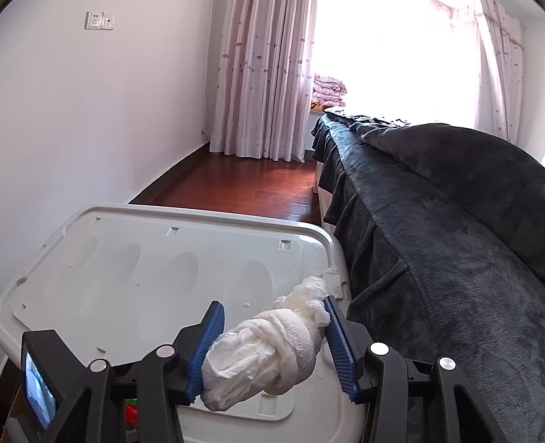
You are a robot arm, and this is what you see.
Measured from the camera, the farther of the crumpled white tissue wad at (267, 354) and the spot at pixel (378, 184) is the spot at pixel (378, 184).
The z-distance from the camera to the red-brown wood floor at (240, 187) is 1500 mm.
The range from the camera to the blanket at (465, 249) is 216 mm.
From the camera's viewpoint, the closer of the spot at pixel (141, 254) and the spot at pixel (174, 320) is the spot at pixel (174, 320).
